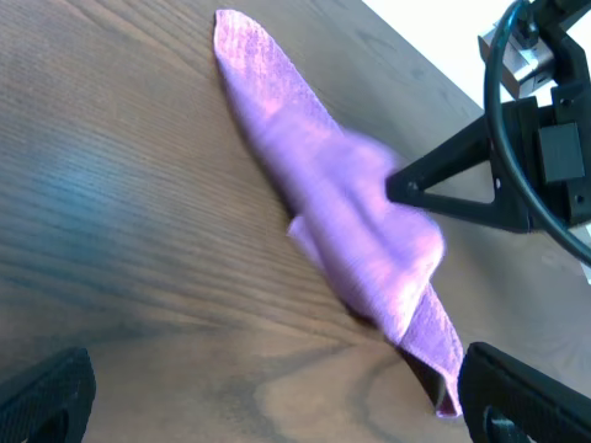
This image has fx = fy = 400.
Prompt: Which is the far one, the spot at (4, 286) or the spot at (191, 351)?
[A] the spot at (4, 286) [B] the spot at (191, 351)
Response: [B] the spot at (191, 351)

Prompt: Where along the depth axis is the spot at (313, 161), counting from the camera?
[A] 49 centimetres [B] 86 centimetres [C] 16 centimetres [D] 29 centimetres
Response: [D] 29 centimetres

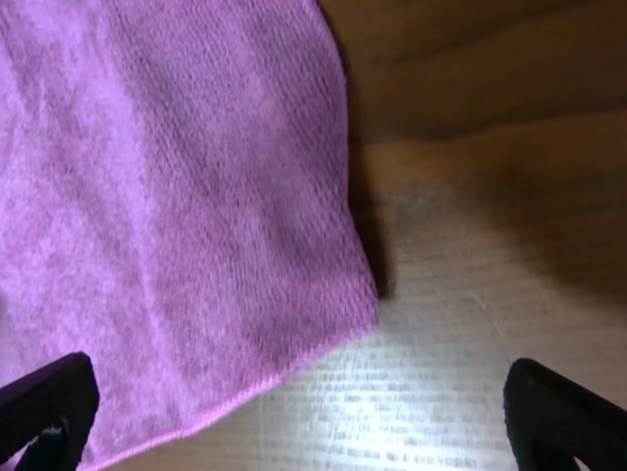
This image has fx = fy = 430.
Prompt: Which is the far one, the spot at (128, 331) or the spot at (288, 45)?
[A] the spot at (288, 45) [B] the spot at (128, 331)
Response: [B] the spot at (128, 331)

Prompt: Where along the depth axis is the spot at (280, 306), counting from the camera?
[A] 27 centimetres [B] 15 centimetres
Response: [B] 15 centimetres

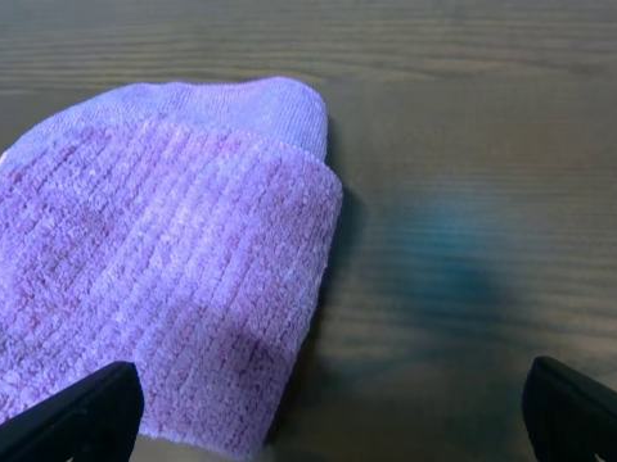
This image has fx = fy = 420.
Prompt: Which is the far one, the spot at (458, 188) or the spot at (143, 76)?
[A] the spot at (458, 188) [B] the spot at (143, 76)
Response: [B] the spot at (143, 76)

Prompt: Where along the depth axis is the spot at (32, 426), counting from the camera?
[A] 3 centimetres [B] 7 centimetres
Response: [B] 7 centimetres

